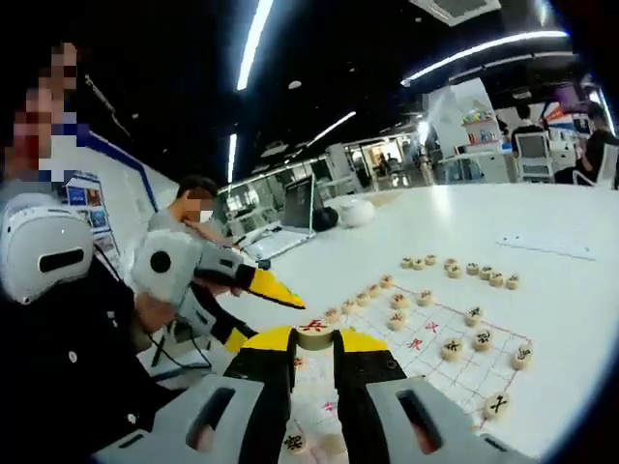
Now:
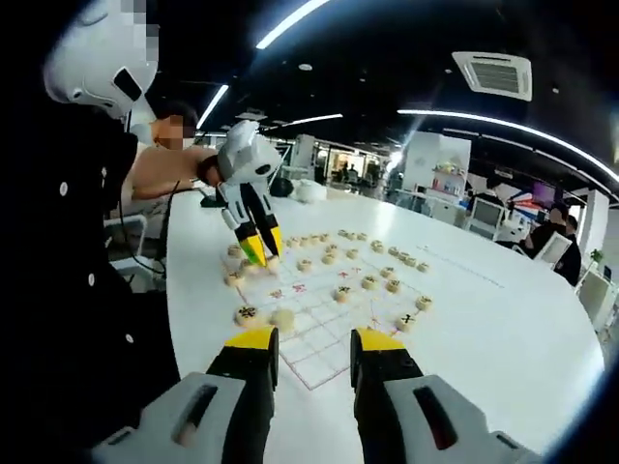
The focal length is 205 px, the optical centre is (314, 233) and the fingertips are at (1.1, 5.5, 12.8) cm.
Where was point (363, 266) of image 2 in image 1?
[442, 317]
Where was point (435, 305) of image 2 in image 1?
[536, 354]
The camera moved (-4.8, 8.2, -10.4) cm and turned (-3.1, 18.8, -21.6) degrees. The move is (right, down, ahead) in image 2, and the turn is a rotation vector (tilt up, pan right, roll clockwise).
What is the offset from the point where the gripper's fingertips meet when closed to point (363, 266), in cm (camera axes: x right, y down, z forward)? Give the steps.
In image 1: (442, 317)
Lens distortion: too large to triangulate
Depth by eye ≈ 37.7 cm
Right of the camera ≈ 9.1 cm
Down from the camera ≈ 6.2 cm
Offset = (right, down, depth) - fingertips = (9.1, 6.2, 37.7) - (1.1, 5.5, 12.8) = (8.0, 0.7, 24.9) cm
Would closing now pinch that exact spot? no
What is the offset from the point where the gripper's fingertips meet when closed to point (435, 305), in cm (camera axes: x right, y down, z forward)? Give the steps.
In image 1: (536, 354)
Lens distortion: too large to triangulate
Depth by eye ≈ 26.5 cm
Right of the camera ≈ 18.9 cm
Down from the camera ≈ 11.4 cm
Offset = (right, down, depth) - fingertips = (18.9, 11.4, 26.5) - (1.1, 5.5, 12.8) = (17.8, 5.9, 13.7) cm
Would closing now pinch that exact spot? no
